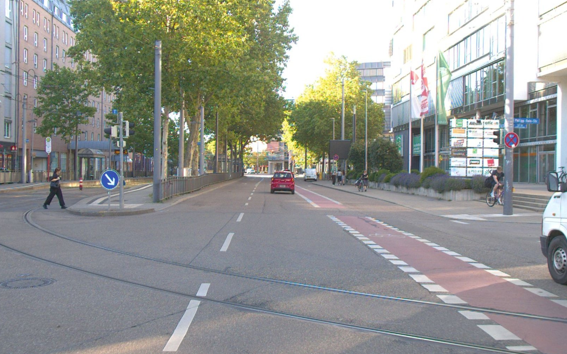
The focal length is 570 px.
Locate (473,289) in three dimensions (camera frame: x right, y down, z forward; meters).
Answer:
(2.51, 1.42, 7.60)

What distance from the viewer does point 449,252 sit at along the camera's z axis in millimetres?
11311

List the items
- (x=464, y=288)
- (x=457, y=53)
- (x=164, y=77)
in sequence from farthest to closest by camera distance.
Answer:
(x=457, y=53)
(x=164, y=77)
(x=464, y=288)

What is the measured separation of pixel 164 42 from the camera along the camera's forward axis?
25.6m

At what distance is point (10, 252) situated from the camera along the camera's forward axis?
10451 mm

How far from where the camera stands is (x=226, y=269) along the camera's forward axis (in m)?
8.88

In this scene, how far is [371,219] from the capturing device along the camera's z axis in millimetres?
18897

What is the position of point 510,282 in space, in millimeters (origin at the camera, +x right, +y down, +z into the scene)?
(3263, 1448, 8244)

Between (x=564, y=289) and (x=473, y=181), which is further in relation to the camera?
(x=473, y=181)

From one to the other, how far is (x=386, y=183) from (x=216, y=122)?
2685cm

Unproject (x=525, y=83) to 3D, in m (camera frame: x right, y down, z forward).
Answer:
(17.95, -6.62, 42.38)

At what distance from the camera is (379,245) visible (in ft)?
39.2

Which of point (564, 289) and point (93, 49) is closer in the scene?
point (564, 289)

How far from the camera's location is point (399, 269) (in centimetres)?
895

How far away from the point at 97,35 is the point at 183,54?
391 cm

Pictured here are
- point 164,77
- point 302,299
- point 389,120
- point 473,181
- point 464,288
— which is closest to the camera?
point 302,299

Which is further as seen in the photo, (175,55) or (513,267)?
(175,55)

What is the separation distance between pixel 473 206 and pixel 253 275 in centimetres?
1923

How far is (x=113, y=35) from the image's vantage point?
25185mm

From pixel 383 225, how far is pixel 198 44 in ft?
47.3

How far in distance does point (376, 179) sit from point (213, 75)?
25916 millimetres

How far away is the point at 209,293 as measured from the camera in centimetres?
721

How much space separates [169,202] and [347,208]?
7.70 meters
